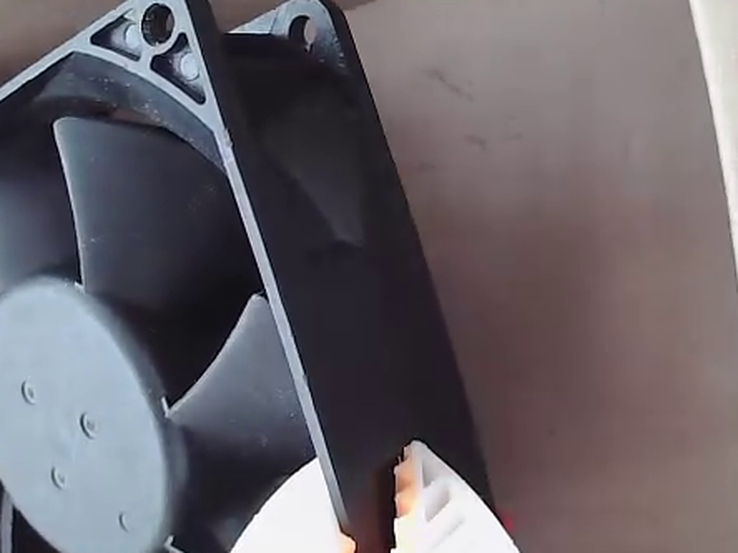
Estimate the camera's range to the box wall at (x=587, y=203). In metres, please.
around 0.17 m
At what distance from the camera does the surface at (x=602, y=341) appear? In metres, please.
around 0.17 m
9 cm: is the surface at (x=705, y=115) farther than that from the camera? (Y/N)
Y
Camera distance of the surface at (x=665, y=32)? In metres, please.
around 0.16 m
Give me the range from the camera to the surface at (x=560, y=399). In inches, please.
around 7 in
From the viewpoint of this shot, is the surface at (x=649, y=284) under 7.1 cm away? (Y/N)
N
